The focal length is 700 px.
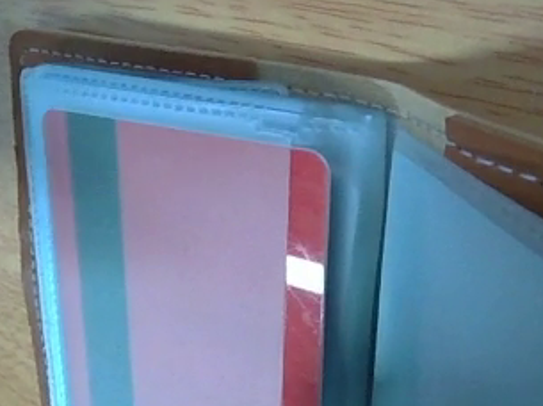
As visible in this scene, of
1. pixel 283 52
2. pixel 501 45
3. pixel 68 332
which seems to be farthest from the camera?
pixel 68 332

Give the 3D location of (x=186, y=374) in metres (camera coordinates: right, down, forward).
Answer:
(-0.014, 0.028, 0.112)

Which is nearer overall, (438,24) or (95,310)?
(438,24)

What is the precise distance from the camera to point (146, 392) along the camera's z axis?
0.120 metres

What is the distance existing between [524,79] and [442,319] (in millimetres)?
31

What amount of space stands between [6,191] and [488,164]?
0.117m

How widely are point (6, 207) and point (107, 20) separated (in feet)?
0.196

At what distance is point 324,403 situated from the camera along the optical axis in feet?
0.314

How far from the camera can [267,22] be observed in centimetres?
10.5

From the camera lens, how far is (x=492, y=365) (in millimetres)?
85

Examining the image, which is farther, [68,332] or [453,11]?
[68,332]

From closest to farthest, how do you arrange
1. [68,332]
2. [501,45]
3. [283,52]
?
1. [501,45]
2. [283,52]
3. [68,332]

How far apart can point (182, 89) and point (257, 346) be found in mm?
38

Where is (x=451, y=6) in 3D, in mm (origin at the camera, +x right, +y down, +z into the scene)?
(22, -24, 86)

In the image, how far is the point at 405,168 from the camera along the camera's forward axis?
9.0cm

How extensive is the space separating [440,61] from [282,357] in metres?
0.045

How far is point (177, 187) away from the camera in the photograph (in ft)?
0.341

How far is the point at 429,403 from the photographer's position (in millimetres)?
91

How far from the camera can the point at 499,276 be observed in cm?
8.4

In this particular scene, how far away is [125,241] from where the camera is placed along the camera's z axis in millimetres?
114

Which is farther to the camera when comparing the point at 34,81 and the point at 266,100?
the point at 34,81

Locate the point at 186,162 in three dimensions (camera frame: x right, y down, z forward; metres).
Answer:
(-0.012, -0.006, 0.102)
